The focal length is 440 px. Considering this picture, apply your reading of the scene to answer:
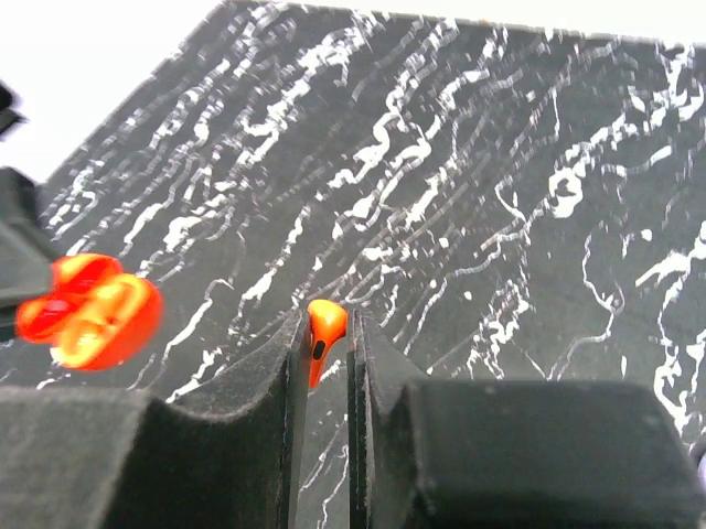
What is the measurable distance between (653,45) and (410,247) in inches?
10.90

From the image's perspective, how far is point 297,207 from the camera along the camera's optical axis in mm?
395

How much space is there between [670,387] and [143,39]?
711 millimetres

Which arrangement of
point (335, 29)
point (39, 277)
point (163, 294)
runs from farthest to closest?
point (335, 29), point (163, 294), point (39, 277)

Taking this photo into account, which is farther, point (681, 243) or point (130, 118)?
point (130, 118)

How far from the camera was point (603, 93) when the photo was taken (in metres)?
0.359

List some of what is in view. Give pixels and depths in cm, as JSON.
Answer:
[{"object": "red earbud", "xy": [324, 327], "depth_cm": 14.5}]

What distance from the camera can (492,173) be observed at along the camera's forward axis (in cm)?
35.2

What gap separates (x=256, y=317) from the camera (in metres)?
0.350

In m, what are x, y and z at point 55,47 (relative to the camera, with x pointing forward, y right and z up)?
(0.528, -0.367, 0.272)

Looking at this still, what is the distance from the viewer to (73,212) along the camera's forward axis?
0.494 m

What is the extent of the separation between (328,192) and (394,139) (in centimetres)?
8.0

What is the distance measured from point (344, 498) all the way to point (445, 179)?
25.2 cm

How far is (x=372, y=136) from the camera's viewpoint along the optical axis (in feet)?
1.353

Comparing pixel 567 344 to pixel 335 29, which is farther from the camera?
pixel 335 29

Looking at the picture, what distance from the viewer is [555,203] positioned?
323mm

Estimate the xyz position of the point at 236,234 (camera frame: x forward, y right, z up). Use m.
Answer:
(0.402, -0.108, 0.032)

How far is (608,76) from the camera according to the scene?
36.7cm
